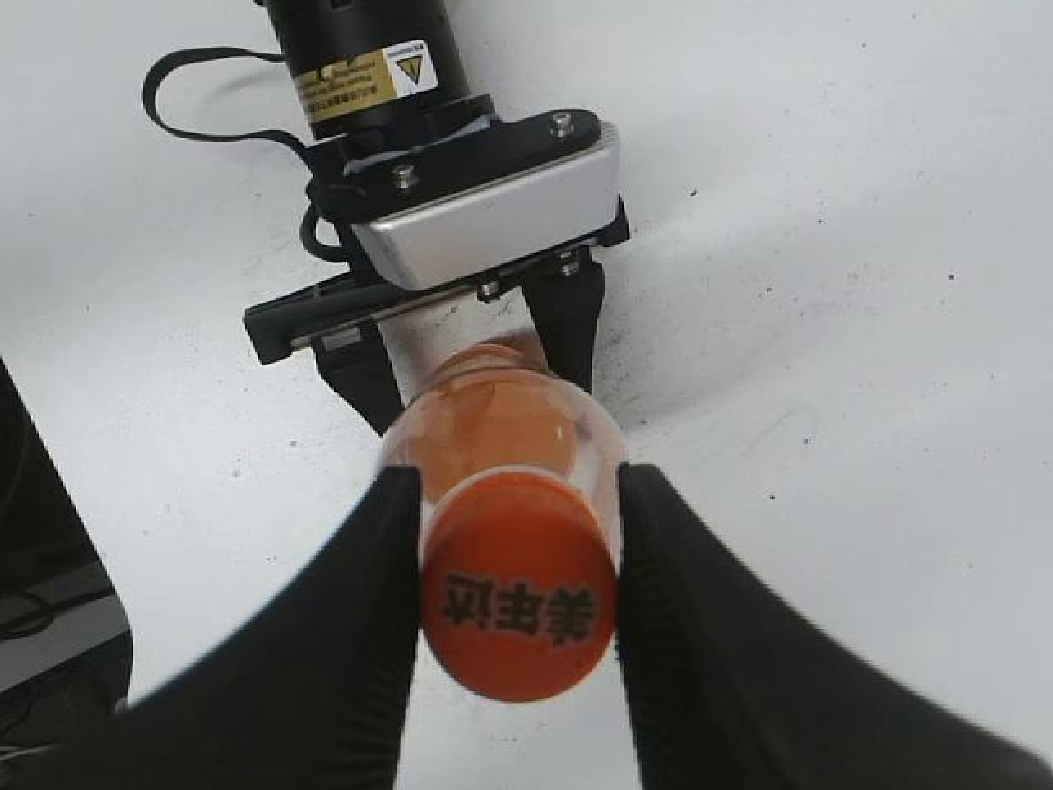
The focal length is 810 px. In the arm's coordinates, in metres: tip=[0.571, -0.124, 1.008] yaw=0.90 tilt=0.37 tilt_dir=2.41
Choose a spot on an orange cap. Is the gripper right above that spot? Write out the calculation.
Orange cap: pixel (519, 603)
Where the gripper would land: (522, 534)
Offset right in the picture ≈ -0.002 m
Offset up in the picture ≈ -0.004 m
Picture right, in the arm's axes = (cos(yaw), sin(yaw)) = (cos(0.90), sin(0.90)) = (0.622, 0.783)
Picture up, in the arm's axes = (-sin(yaw), cos(yaw)) = (-0.783, 0.622)
Move = offset right × picture right + offset up × picture up = -0.002 × (0.622, 0.783) + (-0.004) × (-0.783, 0.622) = (0.002, -0.004) m
Goal = tip + move = (0.571, -0.124) + (0.002, -0.004) = (0.573, -0.128) m
Distance to move = √(0.002² + (-0.004)²) = 0.004 m
Lined up (within 0.02 m)? 0.004 < 0.02, so yes
